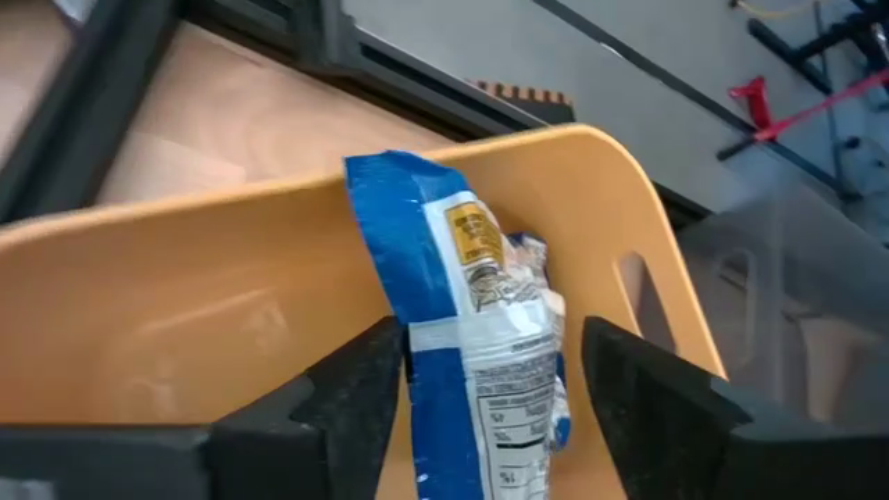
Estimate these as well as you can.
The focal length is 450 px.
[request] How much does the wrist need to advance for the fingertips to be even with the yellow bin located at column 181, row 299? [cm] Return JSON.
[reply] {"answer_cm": 3.6}
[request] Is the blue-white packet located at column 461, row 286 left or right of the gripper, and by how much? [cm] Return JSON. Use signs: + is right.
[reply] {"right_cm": -0.7}
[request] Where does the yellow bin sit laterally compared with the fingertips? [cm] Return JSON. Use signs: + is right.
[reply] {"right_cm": -9.8}
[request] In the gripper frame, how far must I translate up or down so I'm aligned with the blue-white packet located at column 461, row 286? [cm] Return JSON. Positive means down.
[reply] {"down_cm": -1.6}
